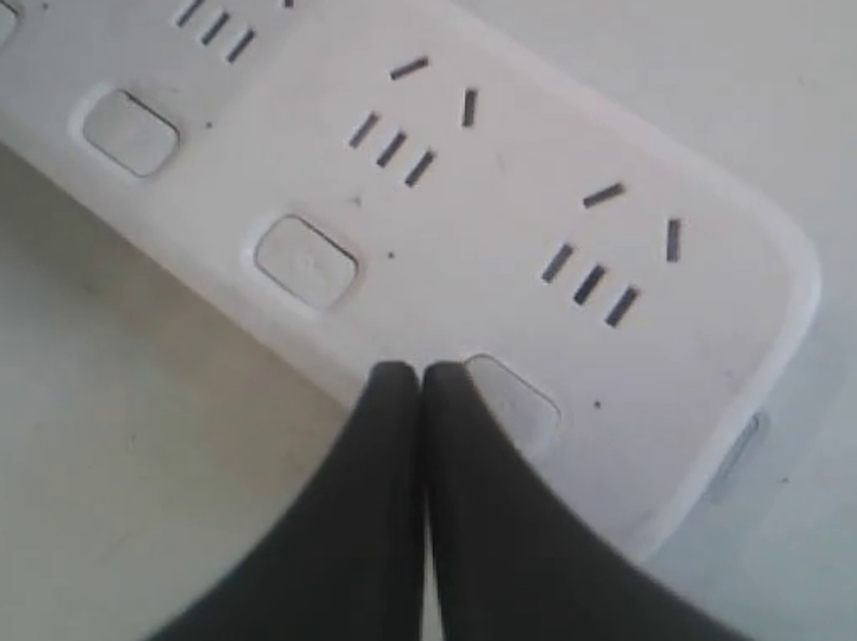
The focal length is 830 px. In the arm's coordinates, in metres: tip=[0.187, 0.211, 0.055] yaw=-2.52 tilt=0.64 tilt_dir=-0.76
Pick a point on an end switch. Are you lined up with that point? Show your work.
End switch: pixel (516, 404)
Where the gripper would land if it went straight down: (426, 471)
Gap right in the picture ≈ 0.017 m
Gap up in the picture ≈ 0.010 m
Picture right, in the arm's axes = (cos(yaw), sin(yaw)) = (cos(-2.52), sin(-2.52)) = (-0.813, -0.582)
Picture up, in the arm's axes = (-sin(yaw), cos(yaw)) = (0.582, -0.813)
Move = gap right × picture right + gap up × picture up = 0.017 × (-0.813, -0.582) + 0.010 × (0.582, -0.813) = (-0.008, -0.018) m
Target = tip + move = (0.187, 0.211) + (-0.008, -0.018) = (0.179, 0.193) m
Distance to move = √((-0.008)² + (-0.018)²) = 0.01970 m
Lined up (within 0.02 m)? 0.01970 < 0.02, so yes
